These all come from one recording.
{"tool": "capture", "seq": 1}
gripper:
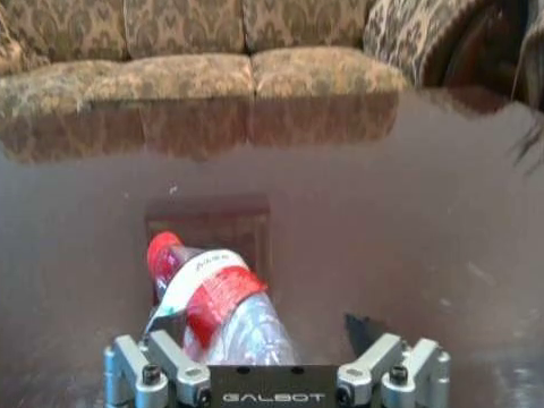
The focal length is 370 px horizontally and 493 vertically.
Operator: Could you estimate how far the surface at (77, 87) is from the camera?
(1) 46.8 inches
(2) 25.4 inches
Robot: 1
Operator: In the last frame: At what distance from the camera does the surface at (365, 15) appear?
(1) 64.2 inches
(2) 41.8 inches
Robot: 1
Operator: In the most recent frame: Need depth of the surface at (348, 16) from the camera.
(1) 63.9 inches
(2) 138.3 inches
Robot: 1
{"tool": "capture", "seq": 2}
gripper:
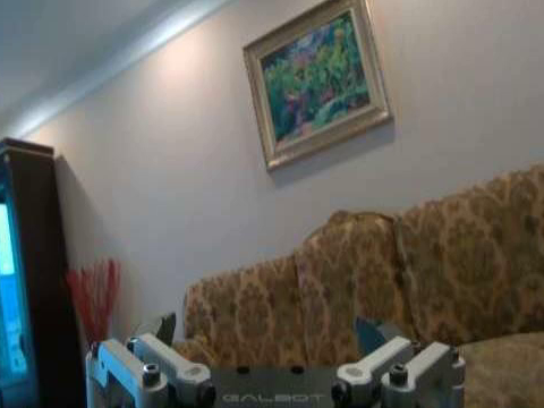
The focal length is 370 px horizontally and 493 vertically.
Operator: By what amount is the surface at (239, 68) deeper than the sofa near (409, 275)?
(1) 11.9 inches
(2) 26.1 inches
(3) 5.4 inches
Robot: 2
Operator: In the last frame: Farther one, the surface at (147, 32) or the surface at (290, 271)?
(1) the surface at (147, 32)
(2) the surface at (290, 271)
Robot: 1
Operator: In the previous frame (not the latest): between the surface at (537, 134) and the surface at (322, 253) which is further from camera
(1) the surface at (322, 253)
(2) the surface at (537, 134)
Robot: 2
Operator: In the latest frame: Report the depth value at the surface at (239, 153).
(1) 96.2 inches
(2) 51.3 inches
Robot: 1
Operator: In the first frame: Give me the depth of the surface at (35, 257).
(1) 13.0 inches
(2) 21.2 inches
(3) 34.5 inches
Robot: 1
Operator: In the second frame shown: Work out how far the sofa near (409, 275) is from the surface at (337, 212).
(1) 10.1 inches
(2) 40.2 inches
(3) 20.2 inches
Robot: 3
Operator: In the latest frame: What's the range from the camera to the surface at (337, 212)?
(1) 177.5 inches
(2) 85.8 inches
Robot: 2
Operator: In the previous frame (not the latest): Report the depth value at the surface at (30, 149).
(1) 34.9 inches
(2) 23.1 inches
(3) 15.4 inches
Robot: 2
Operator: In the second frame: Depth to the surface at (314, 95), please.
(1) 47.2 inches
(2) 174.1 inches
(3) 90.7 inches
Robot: 3
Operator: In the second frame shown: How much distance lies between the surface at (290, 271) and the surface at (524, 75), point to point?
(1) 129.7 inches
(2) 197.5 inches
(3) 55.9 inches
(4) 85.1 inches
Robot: 3
